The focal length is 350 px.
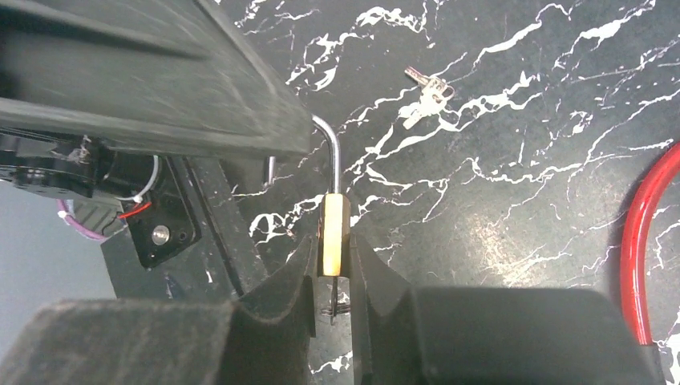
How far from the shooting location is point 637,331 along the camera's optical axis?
8.77 inches

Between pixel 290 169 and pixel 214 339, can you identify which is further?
pixel 290 169

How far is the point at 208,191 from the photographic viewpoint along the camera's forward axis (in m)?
0.349

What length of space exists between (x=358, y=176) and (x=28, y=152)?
0.244 m

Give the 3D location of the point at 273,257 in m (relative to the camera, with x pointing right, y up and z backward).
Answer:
(-0.061, -0.055, -0.316)

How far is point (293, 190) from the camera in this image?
0.322m

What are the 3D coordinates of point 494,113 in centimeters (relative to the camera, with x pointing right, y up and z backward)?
(12.8, 6.8, -28.7)

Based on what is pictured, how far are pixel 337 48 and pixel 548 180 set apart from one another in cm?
22.1

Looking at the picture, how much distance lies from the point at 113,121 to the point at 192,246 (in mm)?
287

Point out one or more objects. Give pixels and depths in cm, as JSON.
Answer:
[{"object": "key", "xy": [425, 90], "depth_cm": 30.4}, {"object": "small brass padlock", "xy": [335, 228], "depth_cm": 13.1}]

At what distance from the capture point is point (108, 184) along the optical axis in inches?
12.28

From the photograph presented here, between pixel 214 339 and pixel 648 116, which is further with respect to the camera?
pixel 648 116

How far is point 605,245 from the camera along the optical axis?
24.9 centimetres

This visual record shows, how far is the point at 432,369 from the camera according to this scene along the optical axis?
0.033 meters

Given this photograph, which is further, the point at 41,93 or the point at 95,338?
the point at 41,93

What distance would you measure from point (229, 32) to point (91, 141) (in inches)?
9.45

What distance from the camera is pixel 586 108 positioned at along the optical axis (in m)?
0.269

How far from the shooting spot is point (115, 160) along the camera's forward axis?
30.6cm
